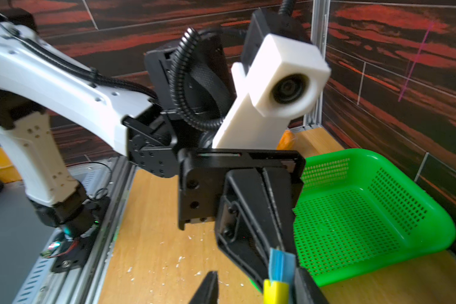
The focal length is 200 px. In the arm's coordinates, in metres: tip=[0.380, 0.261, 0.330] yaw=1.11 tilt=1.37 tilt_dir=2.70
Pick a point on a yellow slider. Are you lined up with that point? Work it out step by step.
Yellow slider: pixel (276, 300)
Going straight down, the gripper lands: below the picture
Gap right in the picture ~ 0.011 m
Gap up in the picture ~ -0.005 m (measured parallel to the ground, though from here the point appears above the landing spot)
Picture right, in the arm's axes = (cos(yaw), sin(yaw)) = (cos(1.11), sin(1.11)) = (0.445, 0.896)
Picture up, in the arm's axes = (-sin(yaw), cos(yaw)) = (-0.896, 0.445)
Move = gap right * picture right + gap up * picture up = 0.011 * (0.445, 0.896) + (-0.005) * (-0.896, 0.445) = (0.009, 0.008) m
Goal = tip + move = (0.380, 0.261) + (0.009, 0.008) = (0.389, 0.269) m
Length of the move = sqrt(0.009**2 + 0.008**2) = 0.012 m
Lined up (within 0.02 m)? 0.012 < 0.02, so yes
